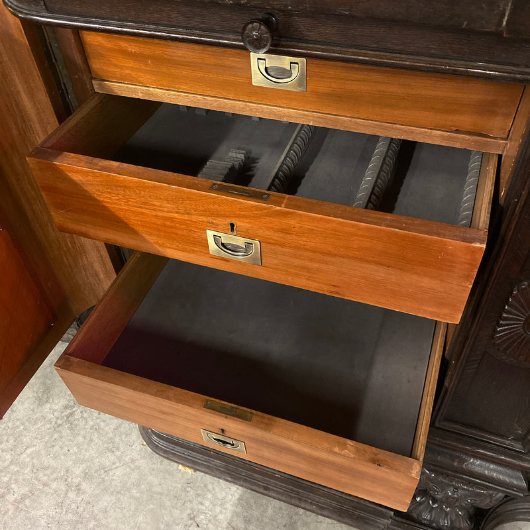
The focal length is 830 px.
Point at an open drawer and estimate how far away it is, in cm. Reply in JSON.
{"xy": [270, 220], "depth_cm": 100.3}
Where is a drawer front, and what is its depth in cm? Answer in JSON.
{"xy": [271, 222], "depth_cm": 100.4}
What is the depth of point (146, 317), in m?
1.35
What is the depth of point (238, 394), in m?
1.24
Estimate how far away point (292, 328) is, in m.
1.31
